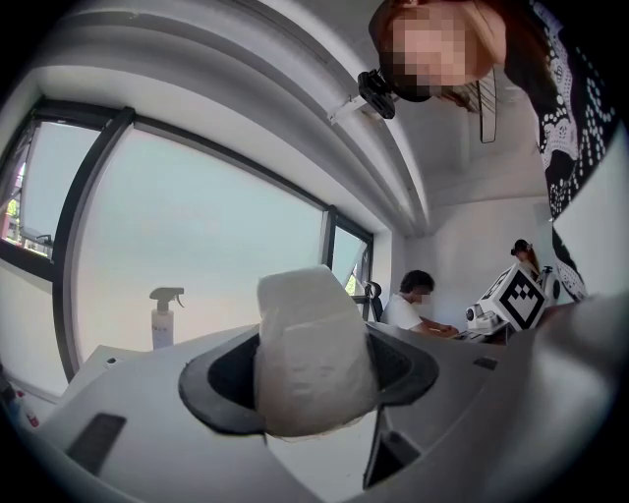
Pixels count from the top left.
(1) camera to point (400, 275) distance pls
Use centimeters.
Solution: Point (400, 275) is at a depth of 204.0 centimeters.
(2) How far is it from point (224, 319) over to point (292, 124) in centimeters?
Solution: Point (292, 124) lies at a distance from point (224, 319) of about 122.0 centimeters.
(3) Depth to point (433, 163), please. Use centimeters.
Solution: Point (433, 163) sits 203.0 centimeters from the camera.
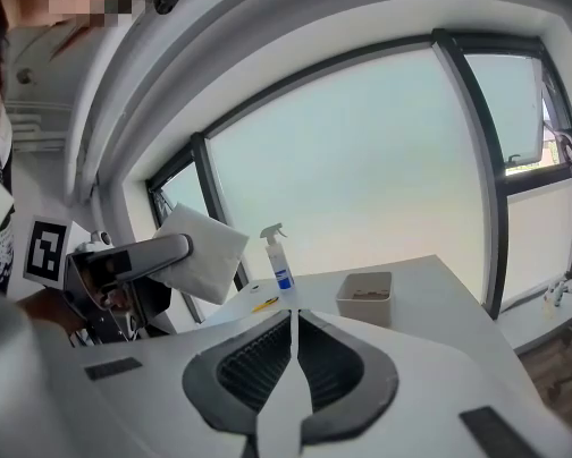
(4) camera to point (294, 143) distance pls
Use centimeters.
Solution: Point (294, 143) is at a depth of 93.3 centimeters.
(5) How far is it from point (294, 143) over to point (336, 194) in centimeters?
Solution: Point (336, 194) lies at a distance from point (294, 143) of about 38.3 centimeters.
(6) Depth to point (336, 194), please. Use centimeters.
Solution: Point (336, 194) sits 90.6 centimeters from the camera.
